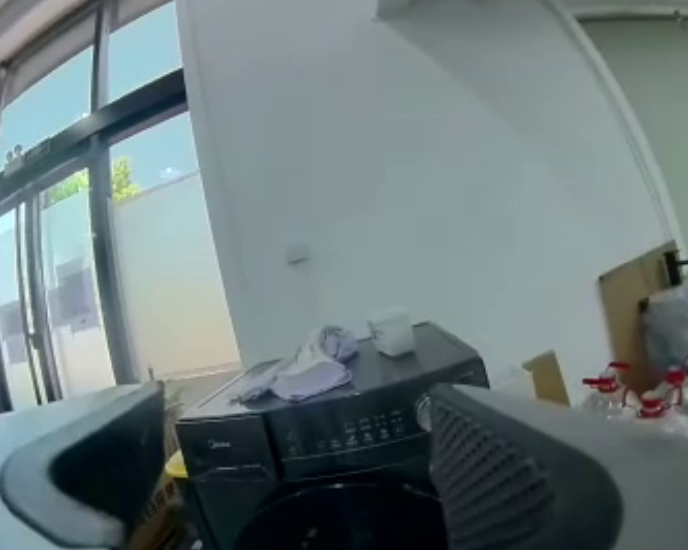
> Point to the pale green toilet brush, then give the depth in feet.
Pale green toilet brush not visible.
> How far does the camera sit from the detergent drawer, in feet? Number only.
1.7
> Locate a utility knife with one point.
No utility knife in this image.
